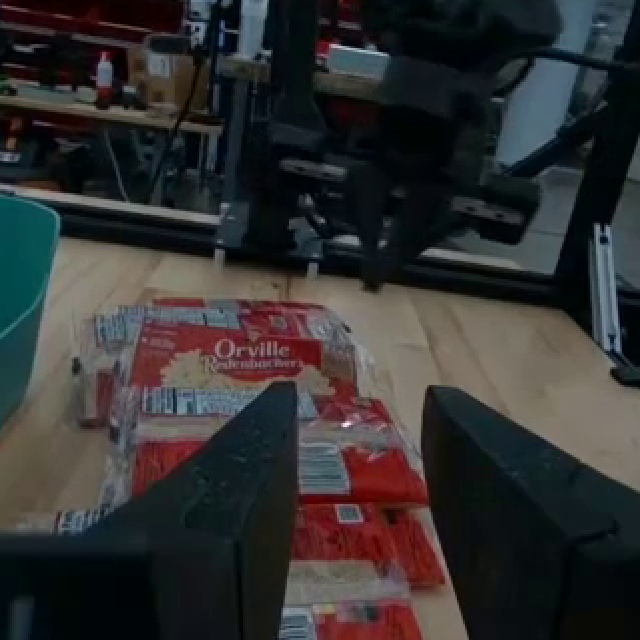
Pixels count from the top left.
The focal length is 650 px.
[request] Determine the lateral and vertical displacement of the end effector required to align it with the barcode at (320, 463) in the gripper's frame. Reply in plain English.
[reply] To line the gripper up with the barcode at (320, 463) in its own frame, it should move 0.5 centimetres left and 15.4 centimetres down.
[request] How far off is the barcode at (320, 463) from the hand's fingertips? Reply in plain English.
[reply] Measured from the fingertips, the barcode at (320, 463) is 26.6 centimetres away.
